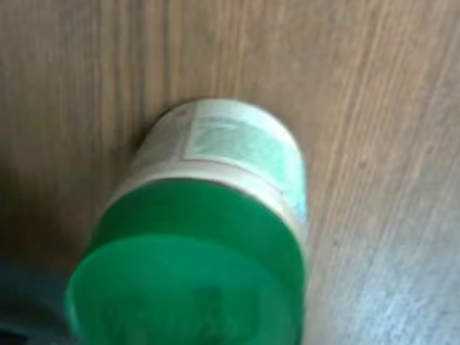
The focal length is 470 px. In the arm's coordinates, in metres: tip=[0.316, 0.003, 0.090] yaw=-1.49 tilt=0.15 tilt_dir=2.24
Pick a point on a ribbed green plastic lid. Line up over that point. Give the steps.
Ribbed green plastic lid: at (185, 294)
Where the gripper would land: (248, 211)
Error right in the picture ≈ -0.014 m
Error up in the picture ≈ -0.018 m
Picture right, in the arm's axes = (cos(yaw), sin(yaw)) = (cos(-1.49), sin(-1.49)) = (0.081, -0.997)
Picture up, in the arm's axes = (-sin(yaw), cos(yaw)) = (0.997, 0.081)
Move = error right × picture right + error up × picture up = -0.014 × (0.081, -0.997) + (-0.018) × (0.997, 0.081) = (-0.019, 0.013) m
Goal = tip + move = (0.316, 0.003) + (-0.019, 0.013) = (0.297, 0.016) m
Length of the move = √((-0.019)² + 0.013²) = 0.023 m
Already lined up (within 0.02 m)? 0.023 ≥ 0.02, so no
